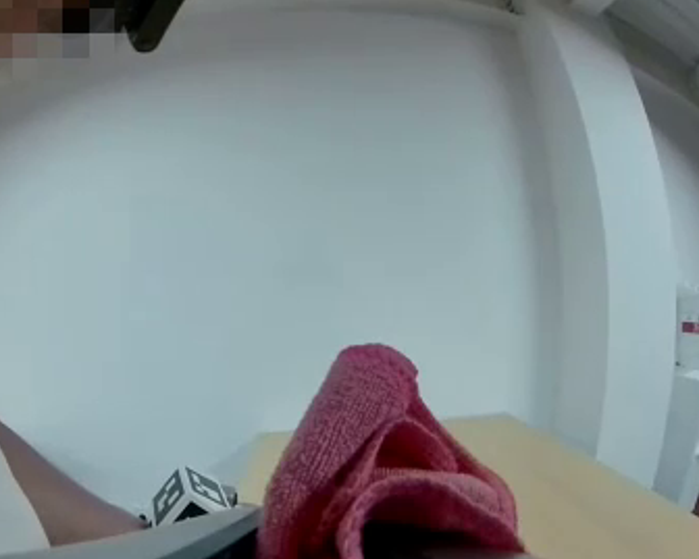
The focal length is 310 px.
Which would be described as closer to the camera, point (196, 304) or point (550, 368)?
point (196, 304)

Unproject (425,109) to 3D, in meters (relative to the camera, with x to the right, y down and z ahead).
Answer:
(0.308, -0.682, 1.241)

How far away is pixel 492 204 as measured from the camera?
4.036 ft

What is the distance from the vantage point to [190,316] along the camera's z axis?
1032 mm

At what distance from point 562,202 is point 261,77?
1.29m

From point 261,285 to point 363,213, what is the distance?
446 millimetres

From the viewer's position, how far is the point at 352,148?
1.18 metres

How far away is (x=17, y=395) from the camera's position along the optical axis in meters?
0.87

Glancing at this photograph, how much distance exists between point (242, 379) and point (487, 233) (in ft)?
3.51

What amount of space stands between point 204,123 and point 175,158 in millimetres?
177

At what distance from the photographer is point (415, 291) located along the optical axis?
1.15 meters

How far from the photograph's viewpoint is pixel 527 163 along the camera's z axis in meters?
1.28

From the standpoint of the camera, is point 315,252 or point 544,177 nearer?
point 315,252

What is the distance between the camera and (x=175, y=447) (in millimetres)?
958

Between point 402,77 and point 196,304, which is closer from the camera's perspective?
point 196,304

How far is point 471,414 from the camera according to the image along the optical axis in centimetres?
112.8

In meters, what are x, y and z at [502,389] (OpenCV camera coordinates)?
(0.619, 0.409, 1.156)
